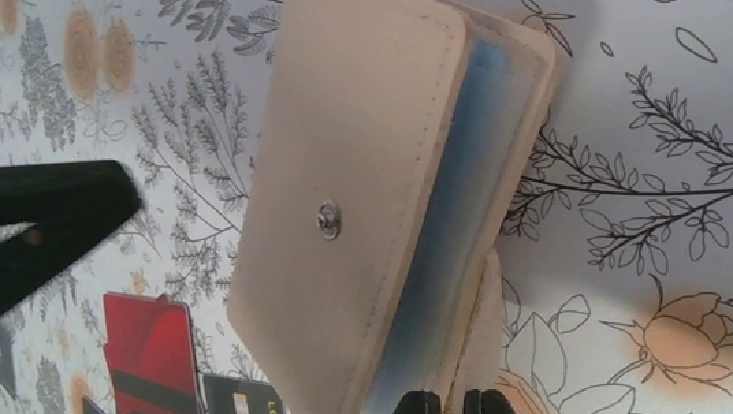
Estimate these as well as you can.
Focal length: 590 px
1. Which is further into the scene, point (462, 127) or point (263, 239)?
point (263, 239)
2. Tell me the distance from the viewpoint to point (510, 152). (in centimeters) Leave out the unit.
11.4
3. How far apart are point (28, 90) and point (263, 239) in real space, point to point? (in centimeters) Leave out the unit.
26.3
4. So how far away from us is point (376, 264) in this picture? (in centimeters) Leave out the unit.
12.1
